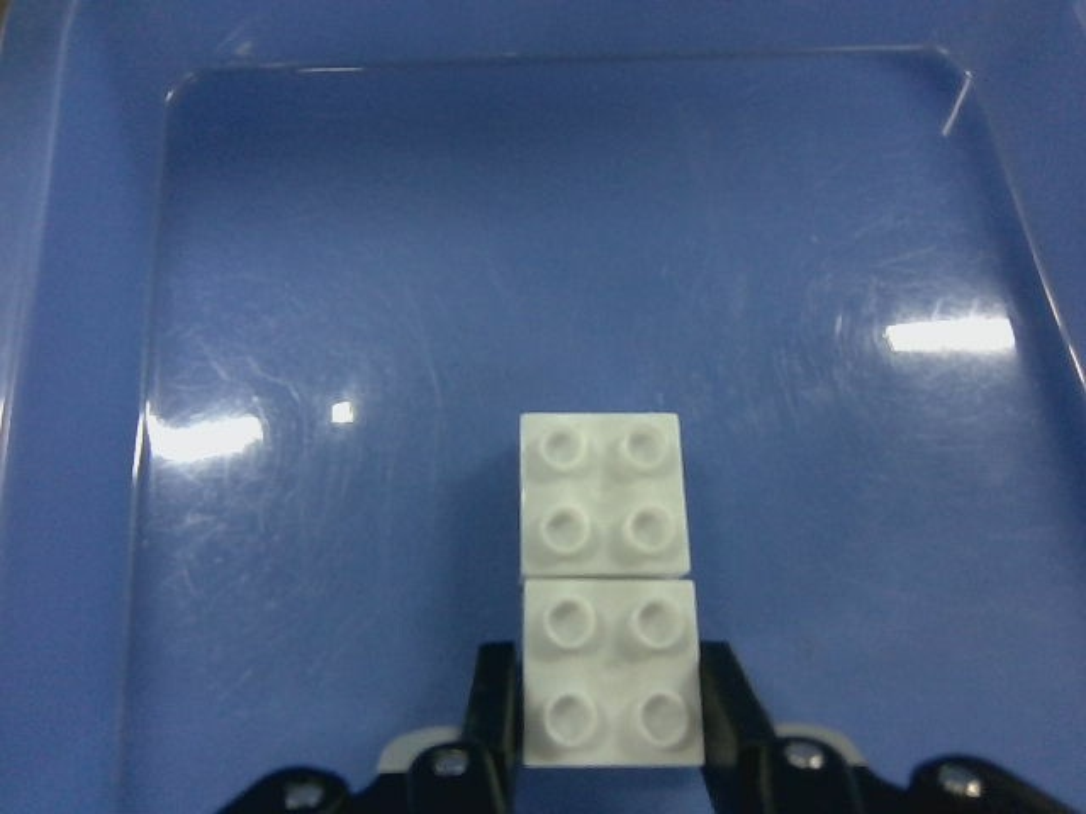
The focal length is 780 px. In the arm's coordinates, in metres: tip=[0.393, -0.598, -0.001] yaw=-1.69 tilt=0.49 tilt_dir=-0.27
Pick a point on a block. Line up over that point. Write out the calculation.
Block: at (613, 691)
Where the gripper would land: (606, 696)
Offset right in the image ≈ -0.001 m
Offset up in the image ≈ 0.001 m
Image right, in the arm's axes = (cos(yaw), sin(yaw)) = (cos(-1.69), sin(-1.69)) = (-0.119, -0.993)
Image up, in the arm's axes = (-sin(yaw), cos(yaw)) = (0.993, -0.119)
Move = offset right × image right + offset up × image up = -0.001 × (-0.119, -0.993) + 0.001 × (0.993, -0.119) = (0.001, 0.001) m
Target = tip + move = (0.393, -0.598) + (0.001, 0.001) = (0.394, -0.597) m
Length of the move = √(0.001² + 0.001²) = 0.001 m
Lined up before moving (within 0.02 m)? 0.001 < 0.02, so yes
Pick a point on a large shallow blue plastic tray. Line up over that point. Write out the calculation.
Large shallow blue plastic tray: at (435, 219)
Where the gripper would land: (606, 696)
Offset right in the image ≈ -0.038 m
Offset up in the image ≈ 0.111 m
Image right, in the arm's axes = (cos(yaw), sin(yaw)) = (cos(-1.69), sin(-1.69)) = (-0.119, -0.993)
Image up, in the arm's axes = (-sin(yaw), cos(yaw)) = (0.993, -0.119)
Move = offset right × image right + offset up × image up = -0.038 × (-0.119, -0.993) + 0.111 × (0.993, -0.119) = (0.115, 0.025) m
Target = tip + move = (0.393, -0.598) + (0.115, 0.025) = (0.508, -0.573) m
Length of the move = √(0.115² + 0.025²) = 0.118 m
Lined up before moving (within 0.02 m)? 0.118 ≥ 0.02, so no
